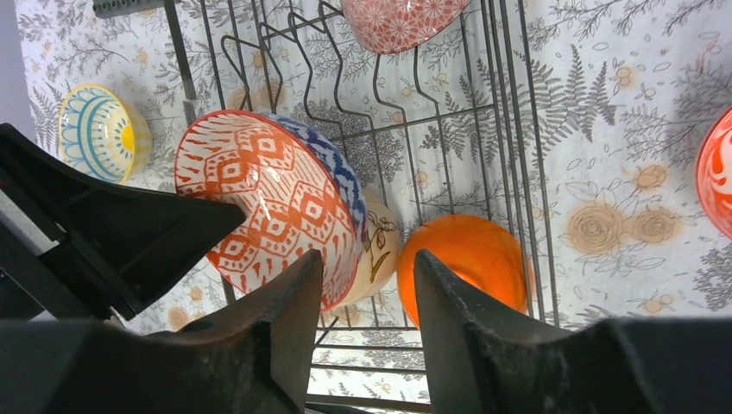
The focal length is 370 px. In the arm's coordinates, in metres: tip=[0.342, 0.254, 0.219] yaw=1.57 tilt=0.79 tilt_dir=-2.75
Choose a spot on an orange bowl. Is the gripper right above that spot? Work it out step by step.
Orange bowl: at (469, 241)
Going straight down, the gripper lands at: (453, 196)
Error right in the picture ≈ 0.022 m
Error up in the picture ≈ -0.028 m
Picture right, in the arm's axes = (cos(yaw), sin(yaw)) = (cos(1.57), sin(1.57)) = (0.001, 1.000)
Picture up, in the arm's axes = (-sin(yaw), cos(yaw)) = (-1.000, 0.001)
Move = error right * picture right + error up * picture up = 0.022 * (0.001, 1.000) + (-0.028) * (-1.000, 0.001) = (0.028, 0.022) m
Goal = tip + move = (0.342, 0.254) + (0.028, 0.022) = (0.370, 0.276) m
Distance to move = sqrt(0.028^2 + 0.022^2) = 0.036 m
Lined up (within 0.02 m)? 0.036 >= 0.02, so no
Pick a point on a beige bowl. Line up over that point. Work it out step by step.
Beige bowl: at (377, 262)
Going straight down, the gripper lands at: (453, 196)
Error right in the picture ≈ -0.052 m
Error up in the picture ≈ -0.051 m
Picture right, in the arm's axes = (cos(yaw), sin(yaw)) = (cos(1.57), sin(1.57)) = (0.001, 1.000)
Picture up, in the arm's axes = (-sin(yaw), cos(yaw)) = (-1.000, 0.001)
Move = error right * picture right + error up * picture up = -0.052 * (0.001, 1.000) + (-0.051) * (-1.000, 0.001) = (0.051, -0.052) m
Goal = tip + move = (0.342, 0.254) + (0.051, -0.052) = (0.393, 0.202) m
Distance to move = sqrt(0.051^2 + (-0.052)^2) = 0.073 m
Lined up already (within 0.02 m)? 0.073 >= 0.02, so no
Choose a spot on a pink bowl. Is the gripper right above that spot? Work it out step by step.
Pink bowl: at (394, 25)
Going straight down, the gripper lands at: (453, 196)
Error right in the picture ≈ -0.026 m
Error up in the picture ≈ 0.125 m
Picture right, in the arm's axes = (cos(yaw), sin(yaw)) = (cos(1.57), sin(1.57)) = (0.001, 1.000)
Picture up, in the arm's axes = (-sin(yaw), cos(yaw)) = (-1.000, 0.001)
Move = error right * picture right + error up * picture up = -0.026 * (0.001, 1.000) + 0.125 * (-1.000, 0.001) = (-0.125, -0.026) m
Goal = tip + move = (0.342, 0.254) + (-0.125, -0.026) = (0.217, 0.228) m
Distance to move = sqrt((-0.125)^2 + (-0.026)^2) = 0.128 m
Lined up (within 0.02 m)? 0.128 >= 0.02, so no
